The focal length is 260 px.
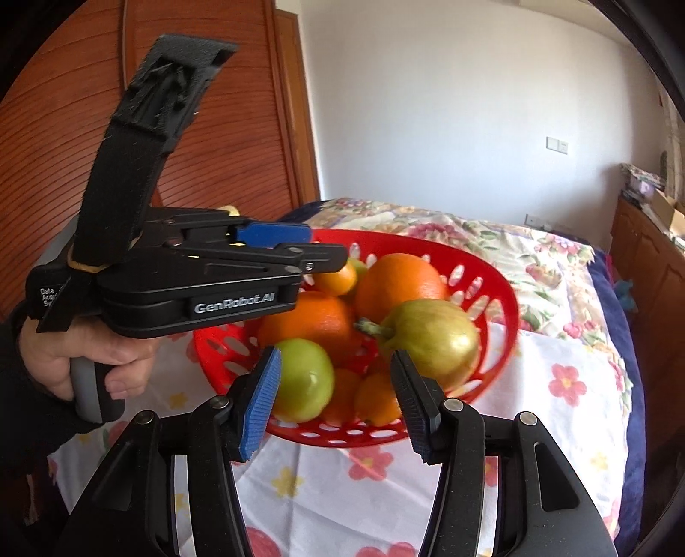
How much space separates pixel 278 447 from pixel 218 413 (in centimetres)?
14.8

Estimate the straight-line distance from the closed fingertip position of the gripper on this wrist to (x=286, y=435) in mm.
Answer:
49

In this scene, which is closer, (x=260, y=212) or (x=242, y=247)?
(x=242, y=247)

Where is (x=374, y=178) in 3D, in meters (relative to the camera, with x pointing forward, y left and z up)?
(2.037, -0.318, 0.859)

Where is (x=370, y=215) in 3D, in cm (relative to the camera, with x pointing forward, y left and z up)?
(120.3, -16.5, 31.7)

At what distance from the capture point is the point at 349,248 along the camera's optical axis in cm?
29.4

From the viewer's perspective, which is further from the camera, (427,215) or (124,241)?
(427,215)

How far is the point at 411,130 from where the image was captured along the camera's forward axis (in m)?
1.646

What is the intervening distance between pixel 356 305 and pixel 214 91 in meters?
1.003

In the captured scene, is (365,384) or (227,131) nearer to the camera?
(365,384)

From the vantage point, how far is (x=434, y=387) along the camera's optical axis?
0.290 ft

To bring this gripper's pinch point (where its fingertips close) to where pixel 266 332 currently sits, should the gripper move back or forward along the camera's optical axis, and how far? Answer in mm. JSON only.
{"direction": "forward", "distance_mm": 71}

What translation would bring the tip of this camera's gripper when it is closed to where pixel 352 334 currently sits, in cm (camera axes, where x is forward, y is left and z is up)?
(8.3, -1.3, -0.5)

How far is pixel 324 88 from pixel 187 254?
2269mm

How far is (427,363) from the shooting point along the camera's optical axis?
5.15 inches

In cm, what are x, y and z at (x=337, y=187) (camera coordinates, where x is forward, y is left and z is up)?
(226.3, -1.3, 86.1)

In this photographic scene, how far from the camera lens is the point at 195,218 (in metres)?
0.144

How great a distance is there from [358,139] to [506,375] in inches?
82.47

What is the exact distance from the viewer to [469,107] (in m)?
1.320

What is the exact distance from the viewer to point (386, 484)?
150 millimetres

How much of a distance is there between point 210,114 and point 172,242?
3.160 feet

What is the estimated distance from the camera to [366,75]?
4.971 ft

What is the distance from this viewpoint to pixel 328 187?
2.315 meters

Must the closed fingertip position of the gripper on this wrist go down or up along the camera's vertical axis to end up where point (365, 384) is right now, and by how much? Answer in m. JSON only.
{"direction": "down", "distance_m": 0.031}

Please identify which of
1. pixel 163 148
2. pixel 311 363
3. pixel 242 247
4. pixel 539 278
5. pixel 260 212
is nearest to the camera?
pixel 163 148

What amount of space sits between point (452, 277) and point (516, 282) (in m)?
0.704

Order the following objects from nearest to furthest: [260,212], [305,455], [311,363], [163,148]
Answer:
[163,148], [311,363], [305,455], [260,212]
